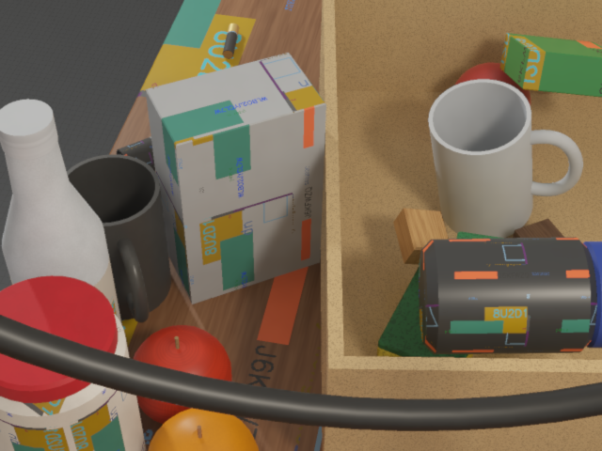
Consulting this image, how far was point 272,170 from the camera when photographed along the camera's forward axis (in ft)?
2.226

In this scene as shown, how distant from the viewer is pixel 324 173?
2.322ft

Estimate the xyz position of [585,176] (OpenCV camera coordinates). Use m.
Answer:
(0.237, -0.041, 0.834)

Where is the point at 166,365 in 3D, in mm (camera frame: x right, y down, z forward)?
(-84, 88, 630)

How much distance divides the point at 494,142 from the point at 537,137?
0.074m

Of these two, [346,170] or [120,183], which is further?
[346,170]

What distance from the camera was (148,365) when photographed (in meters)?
0.313

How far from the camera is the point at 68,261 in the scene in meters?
0.577

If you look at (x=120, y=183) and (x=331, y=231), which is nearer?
(x=331, y=231)

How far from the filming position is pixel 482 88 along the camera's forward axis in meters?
0.740

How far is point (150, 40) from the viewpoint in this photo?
6.699 feet

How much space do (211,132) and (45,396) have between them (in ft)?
0.670

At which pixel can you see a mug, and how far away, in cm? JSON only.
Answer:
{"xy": [496, 175], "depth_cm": 71.3}

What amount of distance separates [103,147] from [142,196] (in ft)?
3.689

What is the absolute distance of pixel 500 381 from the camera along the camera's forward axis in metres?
0.560

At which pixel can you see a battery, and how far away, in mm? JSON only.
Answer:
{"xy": [230, 40], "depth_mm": 950}

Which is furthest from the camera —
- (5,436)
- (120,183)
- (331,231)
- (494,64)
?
(494,64)

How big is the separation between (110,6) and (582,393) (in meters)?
1.938

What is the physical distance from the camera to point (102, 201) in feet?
2.401
